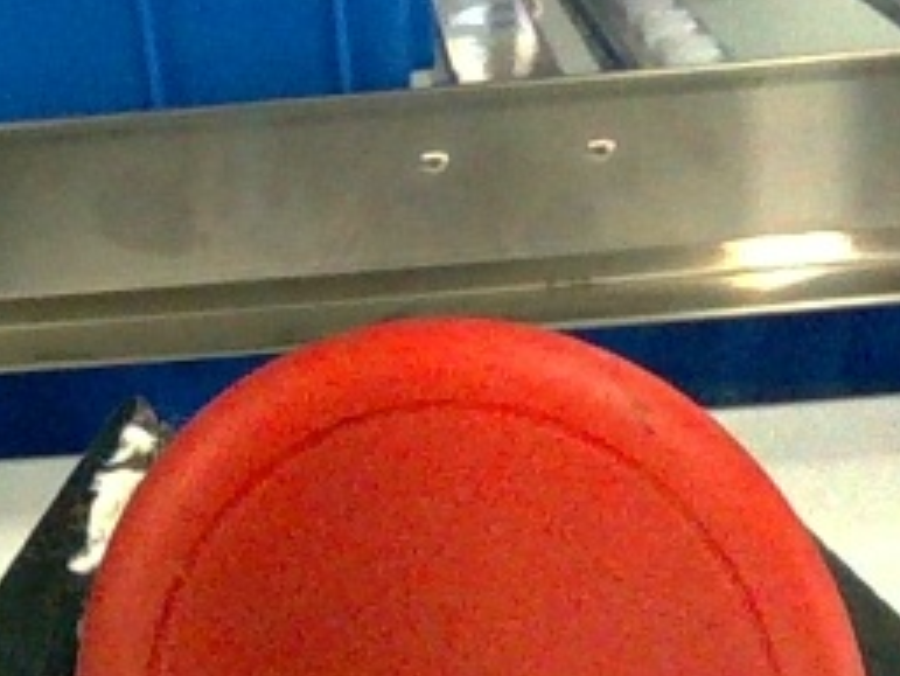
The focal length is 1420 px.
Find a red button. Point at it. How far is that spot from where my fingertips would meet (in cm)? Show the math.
Where the fingertips would meet: pixel (387, 458), depth: about 10.0 cm
Red button: pixel (478, 639), depth: about 6.9 cm
Ahead = object depth - fingertip depth = 6.9 - 10.0 = -3.1 cm
Right of the fingertips: about 0.2 cm
Down from the fingertips: about 0.2 cm
Straight-line distance = sqrt(ahead^2 + right^2 + down^2) = sqrt((-3.1)^2 + 0.2^2 + 0.2^2) = 3.1 cm
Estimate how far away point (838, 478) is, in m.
0.56
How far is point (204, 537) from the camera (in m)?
0.08
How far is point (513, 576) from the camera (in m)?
0.07
